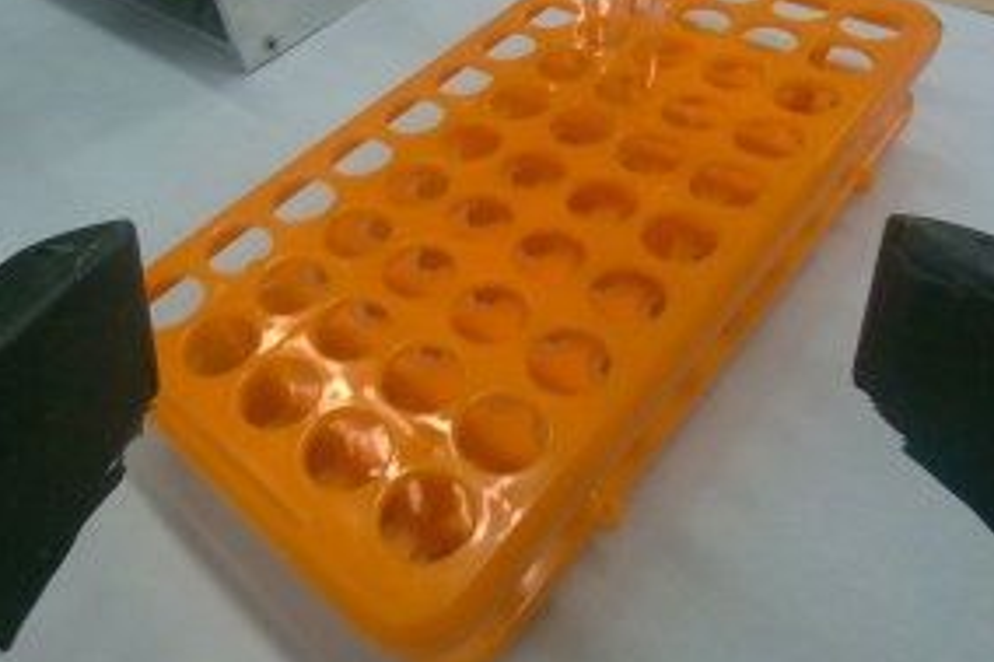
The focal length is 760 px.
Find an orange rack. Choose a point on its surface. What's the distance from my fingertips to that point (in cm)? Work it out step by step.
Where the fingertips would meet: pixel (510, 299), depth ~ 11.2 cm
Orange rack: pixel (474, 299), depth ~ 18.1 cm
Ahead = object depth - fingertip depth = 18.1 - 11.2 = 6.9 cm
Right of the fingertips ~ -0.3 cm
Down from the fingertips ~ 0.4 cm
Straight-line distance = sqrt(ahead**2 + right**2 + down**2) = sqrt(6.9**2 + (-0.3)**2 + 0.4**2) = 6.9 cm
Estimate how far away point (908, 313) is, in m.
0.080
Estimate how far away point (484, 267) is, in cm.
18.5
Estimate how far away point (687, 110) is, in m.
0.220
